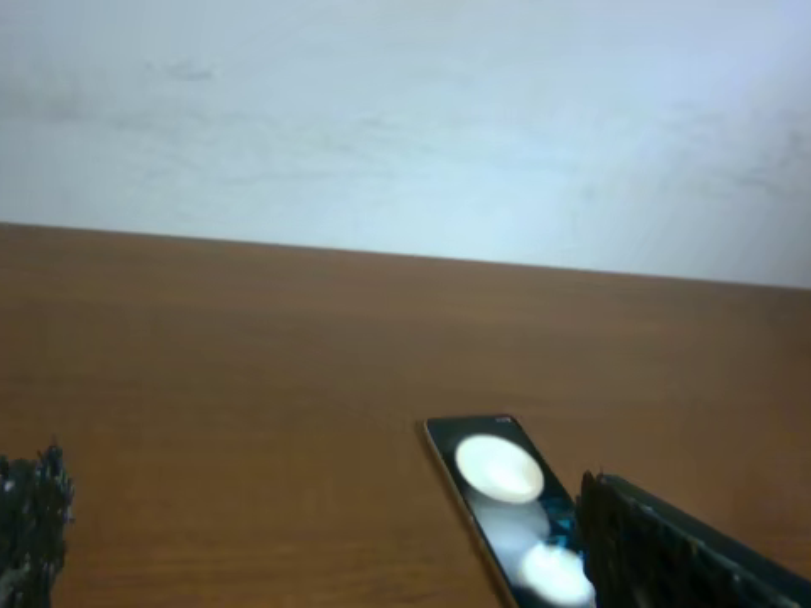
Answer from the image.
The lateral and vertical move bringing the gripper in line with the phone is 0.10m to the right and 0.18m down.
